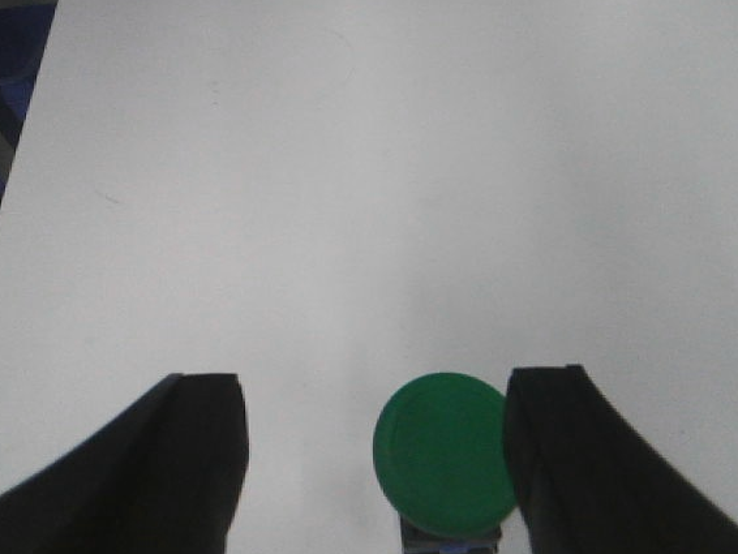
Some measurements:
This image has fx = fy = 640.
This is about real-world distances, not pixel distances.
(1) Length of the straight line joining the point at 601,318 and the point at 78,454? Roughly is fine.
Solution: 206 mm
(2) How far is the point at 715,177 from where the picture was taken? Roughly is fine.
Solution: 274 mm
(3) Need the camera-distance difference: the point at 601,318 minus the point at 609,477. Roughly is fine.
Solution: 163 mm
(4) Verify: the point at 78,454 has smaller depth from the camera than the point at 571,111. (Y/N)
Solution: Y
